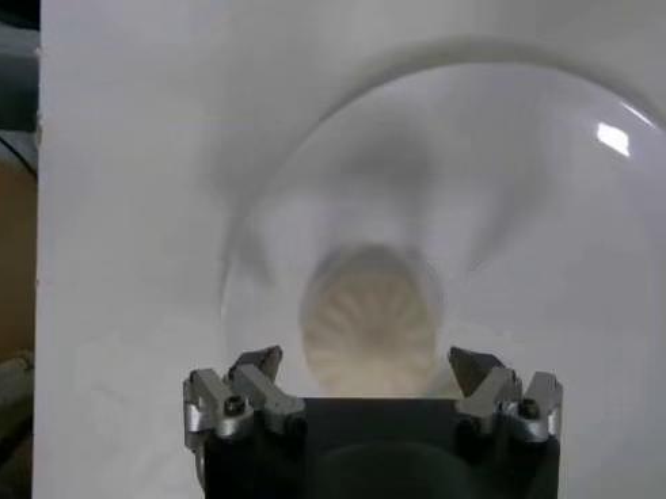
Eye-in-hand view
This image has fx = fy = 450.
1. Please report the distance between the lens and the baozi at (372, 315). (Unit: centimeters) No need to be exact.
28cm
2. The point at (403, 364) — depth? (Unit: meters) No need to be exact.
0.28m
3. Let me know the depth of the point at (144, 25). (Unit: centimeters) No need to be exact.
27cm
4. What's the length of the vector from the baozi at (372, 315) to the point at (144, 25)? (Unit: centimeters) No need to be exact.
23cm
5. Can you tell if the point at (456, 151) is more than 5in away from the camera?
Yes
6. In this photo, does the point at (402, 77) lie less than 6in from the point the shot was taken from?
No
